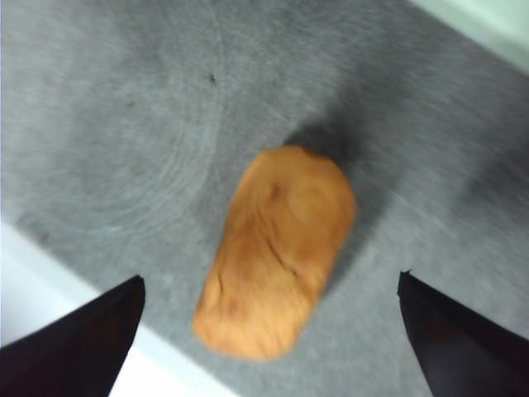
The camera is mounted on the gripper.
width of the orange-brown potato?
Answer: Probably around 4.3 centimetres.
Tell me how long the orange-brown potato is, end to end.
Answer: Maybe 8.6 centimetres.
